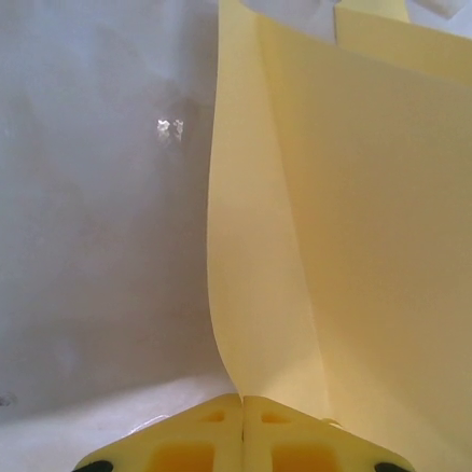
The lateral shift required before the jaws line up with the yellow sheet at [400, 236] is 31 mm right.
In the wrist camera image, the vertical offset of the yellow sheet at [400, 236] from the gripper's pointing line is 39 mm up.
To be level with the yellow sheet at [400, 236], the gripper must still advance 9 mm.
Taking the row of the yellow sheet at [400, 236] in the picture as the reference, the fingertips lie below it.
